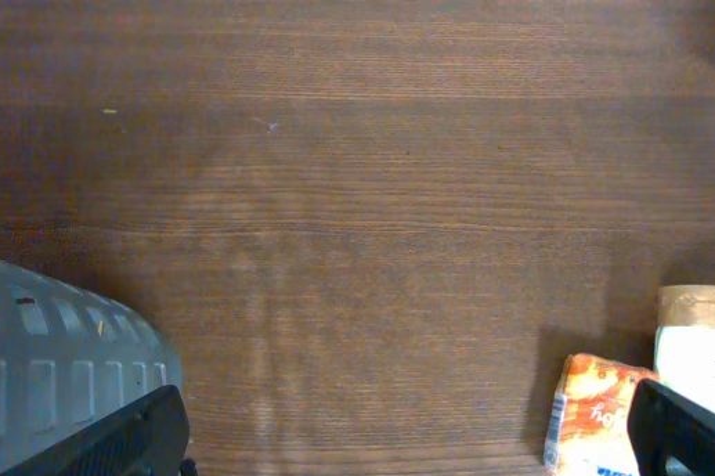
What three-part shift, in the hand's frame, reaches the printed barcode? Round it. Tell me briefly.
4 inches to the right, 6 inches down and 5 inches forward from the fingertips.
